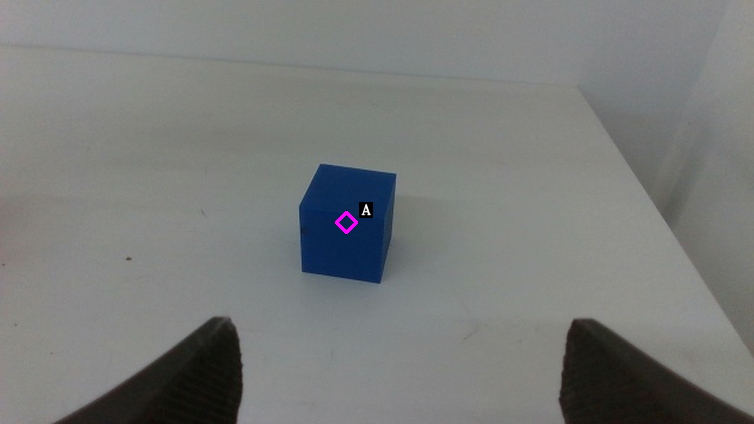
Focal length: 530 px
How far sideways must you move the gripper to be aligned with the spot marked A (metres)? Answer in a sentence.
The arm's lateral step to align the jaws with the spot marked A is 0.024 meters left.

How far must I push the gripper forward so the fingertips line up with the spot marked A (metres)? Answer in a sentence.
The along-axis distance from the fingertips to the spot marked A works out to 0.180 meters.

